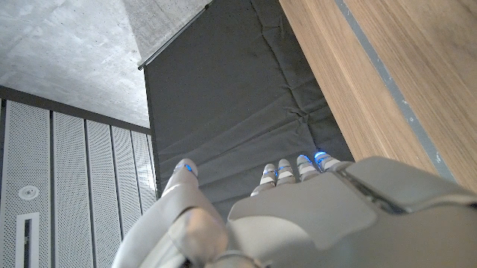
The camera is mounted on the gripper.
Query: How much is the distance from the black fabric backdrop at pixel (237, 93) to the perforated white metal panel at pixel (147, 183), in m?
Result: 1.483 m
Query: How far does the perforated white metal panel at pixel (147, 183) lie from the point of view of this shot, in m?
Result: 1.718 m
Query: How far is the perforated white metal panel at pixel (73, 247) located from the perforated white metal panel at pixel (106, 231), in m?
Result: 0.207 m
